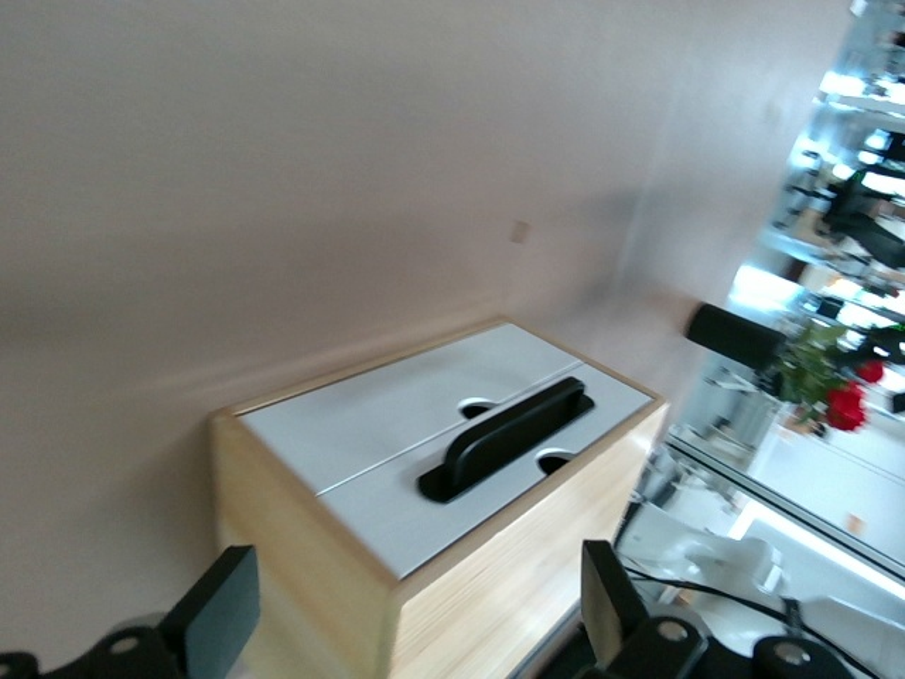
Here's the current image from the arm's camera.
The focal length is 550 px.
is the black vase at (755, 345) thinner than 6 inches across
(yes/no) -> yes
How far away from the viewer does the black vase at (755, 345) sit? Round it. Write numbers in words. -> forty-three inches
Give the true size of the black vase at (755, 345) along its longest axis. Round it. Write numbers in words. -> eight inches
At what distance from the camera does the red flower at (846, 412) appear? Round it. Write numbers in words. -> forty-one inches
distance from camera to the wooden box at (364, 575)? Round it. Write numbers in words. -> twelve inches
